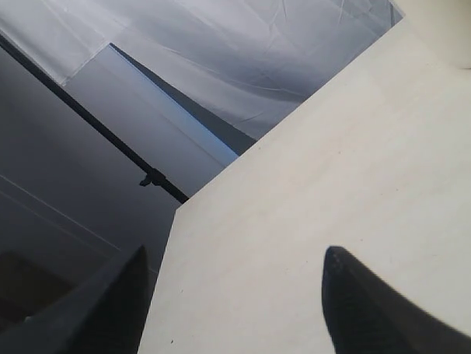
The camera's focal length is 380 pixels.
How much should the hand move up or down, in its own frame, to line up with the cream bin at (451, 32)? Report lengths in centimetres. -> up by 6.5
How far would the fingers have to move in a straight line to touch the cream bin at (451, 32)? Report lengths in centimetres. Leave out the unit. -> 36.8
